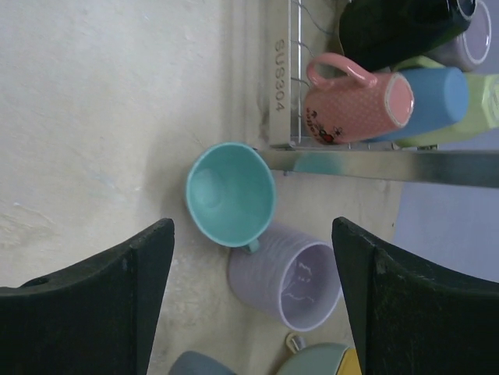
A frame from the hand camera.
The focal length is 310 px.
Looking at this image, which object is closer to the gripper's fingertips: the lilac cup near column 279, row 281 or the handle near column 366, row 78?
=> lilac cup
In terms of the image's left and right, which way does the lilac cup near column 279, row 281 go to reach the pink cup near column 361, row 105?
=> right
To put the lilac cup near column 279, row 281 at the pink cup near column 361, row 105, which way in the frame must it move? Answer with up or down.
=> up
